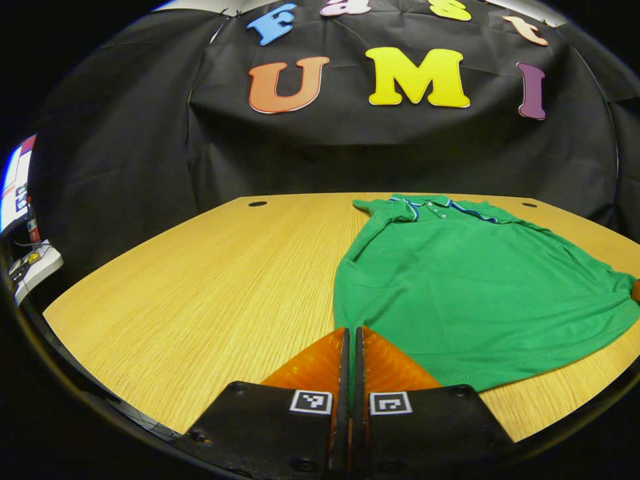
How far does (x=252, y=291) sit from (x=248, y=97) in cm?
76.8

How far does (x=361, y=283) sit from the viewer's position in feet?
0.669

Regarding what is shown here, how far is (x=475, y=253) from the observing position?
224 millimetres

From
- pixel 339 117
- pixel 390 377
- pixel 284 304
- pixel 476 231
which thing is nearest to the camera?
pixel 390 377

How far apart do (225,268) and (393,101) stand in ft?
2.209

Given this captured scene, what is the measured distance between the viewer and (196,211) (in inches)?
31.06

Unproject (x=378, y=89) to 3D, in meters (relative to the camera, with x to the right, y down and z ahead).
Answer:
(0.156, -0.544, 0.496)

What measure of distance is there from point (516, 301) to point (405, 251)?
0.153 metres

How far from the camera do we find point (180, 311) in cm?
17.7

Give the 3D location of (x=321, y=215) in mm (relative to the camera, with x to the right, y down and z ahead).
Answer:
(1, -55, 422)

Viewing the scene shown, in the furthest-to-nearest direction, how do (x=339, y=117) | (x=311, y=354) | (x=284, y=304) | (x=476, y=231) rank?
(x=339, y=117), (x=476, y=231), (x=284, y=304), (x=311, y=354)

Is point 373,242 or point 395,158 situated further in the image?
point 395,158

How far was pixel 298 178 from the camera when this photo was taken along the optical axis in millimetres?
703

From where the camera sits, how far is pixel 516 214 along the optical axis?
33.5 centimetres

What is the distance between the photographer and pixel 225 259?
275 mm

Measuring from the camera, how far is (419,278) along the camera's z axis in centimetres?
19.8

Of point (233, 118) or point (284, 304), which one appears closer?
point (284, 304)

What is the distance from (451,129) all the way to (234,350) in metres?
0.771

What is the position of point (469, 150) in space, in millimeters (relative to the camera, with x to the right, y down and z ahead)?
(468, -339, 508)

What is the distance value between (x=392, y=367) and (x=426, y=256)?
0.184m

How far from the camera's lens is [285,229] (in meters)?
0.364

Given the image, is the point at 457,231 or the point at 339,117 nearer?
the point at 457,231

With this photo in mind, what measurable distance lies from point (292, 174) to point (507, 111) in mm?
830
